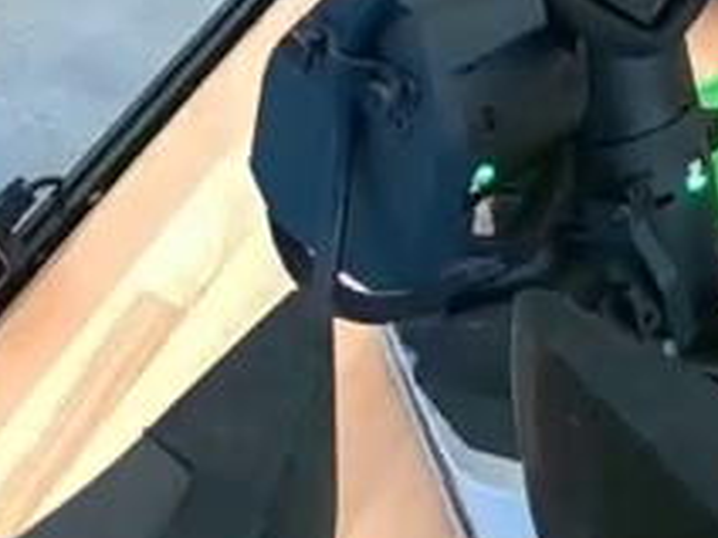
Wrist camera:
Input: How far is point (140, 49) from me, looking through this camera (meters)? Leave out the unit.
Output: 1.875
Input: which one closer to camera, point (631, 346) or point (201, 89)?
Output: point (631, 346)
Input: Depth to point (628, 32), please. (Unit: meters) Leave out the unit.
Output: 0.245
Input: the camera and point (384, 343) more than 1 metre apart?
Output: No
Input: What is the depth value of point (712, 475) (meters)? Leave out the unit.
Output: 0.070
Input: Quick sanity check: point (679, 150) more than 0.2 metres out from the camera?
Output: Yes
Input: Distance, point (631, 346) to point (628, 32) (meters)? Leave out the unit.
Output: 0.168
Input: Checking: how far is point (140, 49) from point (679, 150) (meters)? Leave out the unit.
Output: 1.691
